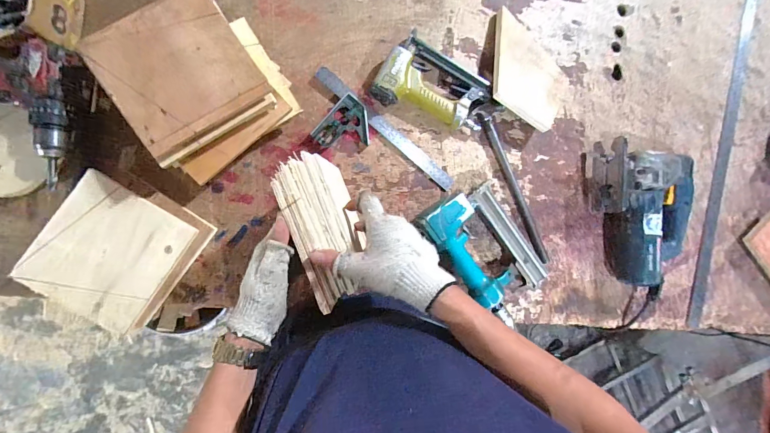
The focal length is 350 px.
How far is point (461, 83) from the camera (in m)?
0.59
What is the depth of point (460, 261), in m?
0.58
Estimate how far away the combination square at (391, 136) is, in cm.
61.2
